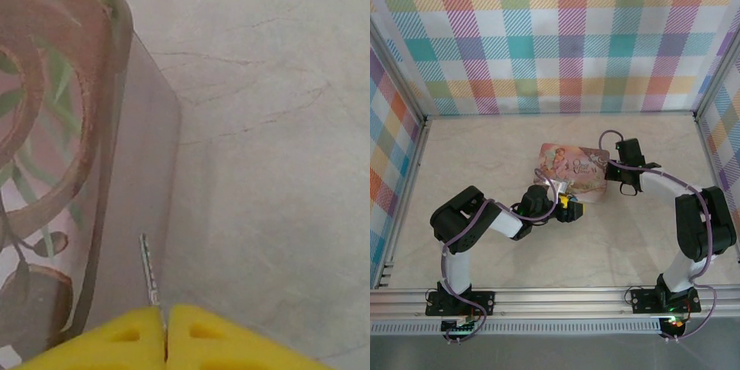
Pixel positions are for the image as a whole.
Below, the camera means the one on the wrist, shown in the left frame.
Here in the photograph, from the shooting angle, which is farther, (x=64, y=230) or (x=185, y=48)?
(x=185, y=48)

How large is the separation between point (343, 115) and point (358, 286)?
0.178 ft

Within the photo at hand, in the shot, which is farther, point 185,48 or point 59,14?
point 185,48

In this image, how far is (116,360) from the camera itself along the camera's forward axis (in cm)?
7.4

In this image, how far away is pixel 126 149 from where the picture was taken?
10.0 cm

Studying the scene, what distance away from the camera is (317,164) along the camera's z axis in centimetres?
16.5

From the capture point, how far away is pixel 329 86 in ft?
0.55

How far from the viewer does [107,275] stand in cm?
9.5

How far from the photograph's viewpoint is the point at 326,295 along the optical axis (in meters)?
0.16

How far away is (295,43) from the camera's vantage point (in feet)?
0.56

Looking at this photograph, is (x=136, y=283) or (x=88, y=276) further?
(x=136, y=283)

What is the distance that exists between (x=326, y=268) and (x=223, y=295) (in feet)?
0.11

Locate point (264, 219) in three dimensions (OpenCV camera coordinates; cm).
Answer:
(2.5, 1.1, 16.6)

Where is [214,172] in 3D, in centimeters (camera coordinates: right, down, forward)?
(1.0, -0.5, 17.0)

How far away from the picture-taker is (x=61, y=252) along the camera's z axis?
0.268ft

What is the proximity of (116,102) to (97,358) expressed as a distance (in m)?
0.04

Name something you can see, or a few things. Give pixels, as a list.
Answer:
- key [150, 275]
